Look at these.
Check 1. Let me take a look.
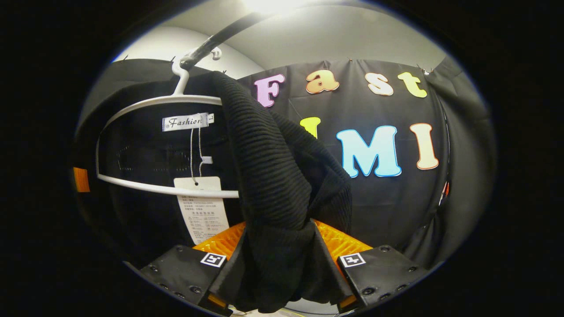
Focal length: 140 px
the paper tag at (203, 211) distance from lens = 4.8 inches.
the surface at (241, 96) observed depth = 3.4 inches.
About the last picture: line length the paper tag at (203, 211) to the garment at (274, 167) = 4.1 inches.
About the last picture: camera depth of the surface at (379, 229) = 22.1 inches.
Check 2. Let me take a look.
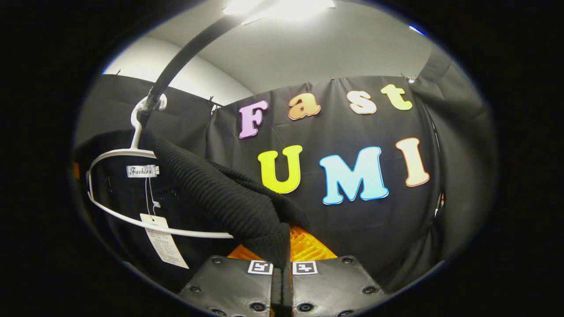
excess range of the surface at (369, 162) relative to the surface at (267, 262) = 23.0 inches.
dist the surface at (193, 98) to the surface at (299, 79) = 80.0 inches.
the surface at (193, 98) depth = 44.3 inches.
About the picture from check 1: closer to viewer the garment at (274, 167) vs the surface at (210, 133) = The garment at (274, 167).
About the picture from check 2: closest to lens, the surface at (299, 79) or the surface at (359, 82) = The surface at (359, 82).
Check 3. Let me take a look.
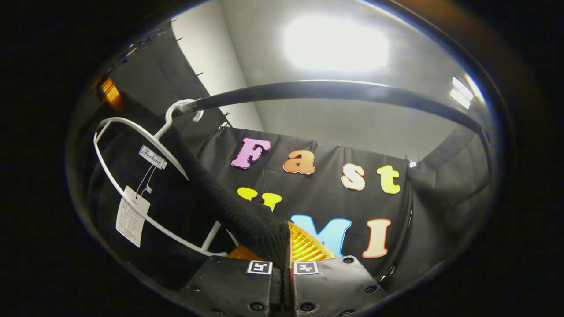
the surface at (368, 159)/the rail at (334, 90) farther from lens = The surface at (368, 159).
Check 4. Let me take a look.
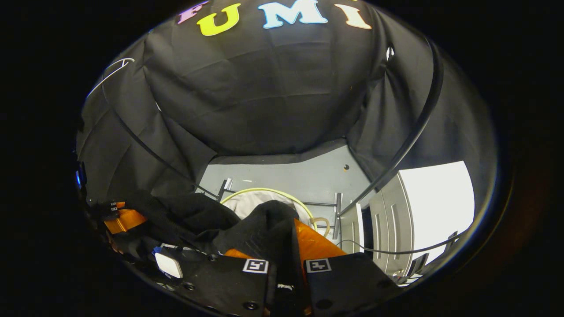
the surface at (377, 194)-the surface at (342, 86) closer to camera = The surface at (377, 194).
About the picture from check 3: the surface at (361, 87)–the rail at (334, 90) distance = 0.9 inches.
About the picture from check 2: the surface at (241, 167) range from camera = 38.4 inches.
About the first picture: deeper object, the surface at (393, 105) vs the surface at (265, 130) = The surface at (393, 105).
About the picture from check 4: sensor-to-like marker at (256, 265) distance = 2.2 inches.
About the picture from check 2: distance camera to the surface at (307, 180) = 30.0 inches.
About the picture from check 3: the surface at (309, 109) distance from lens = 93.7 inches.
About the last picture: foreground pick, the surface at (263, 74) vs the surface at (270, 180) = The surface at (263, 74).
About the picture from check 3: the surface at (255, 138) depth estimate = 51.1 inches.
